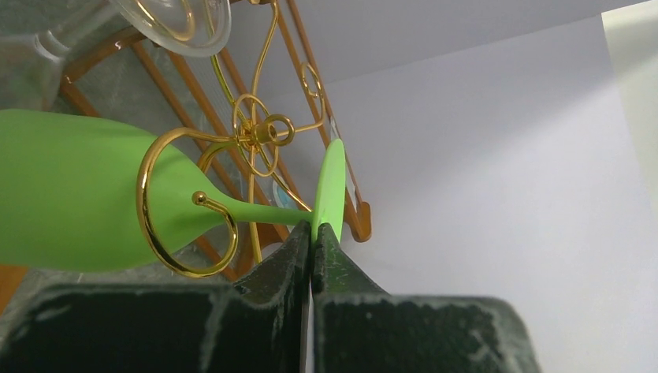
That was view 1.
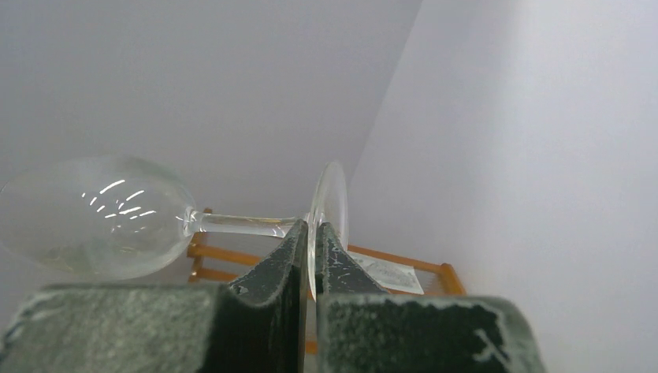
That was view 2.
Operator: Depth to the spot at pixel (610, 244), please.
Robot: 514 millimetres
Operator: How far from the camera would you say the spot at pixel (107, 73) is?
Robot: 481 millimetres
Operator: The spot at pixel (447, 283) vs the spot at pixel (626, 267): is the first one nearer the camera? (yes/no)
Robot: no
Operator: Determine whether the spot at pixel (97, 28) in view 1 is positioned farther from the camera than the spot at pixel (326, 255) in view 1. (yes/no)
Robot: yes
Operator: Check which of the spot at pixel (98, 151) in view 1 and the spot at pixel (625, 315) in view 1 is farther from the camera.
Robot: the spot at pixel (625, 315) in view 1
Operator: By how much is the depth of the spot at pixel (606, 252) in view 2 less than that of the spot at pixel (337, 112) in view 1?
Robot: 347 millimetres
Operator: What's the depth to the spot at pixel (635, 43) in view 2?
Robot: 475 millimetres
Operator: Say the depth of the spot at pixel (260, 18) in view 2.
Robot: 554 millimetres
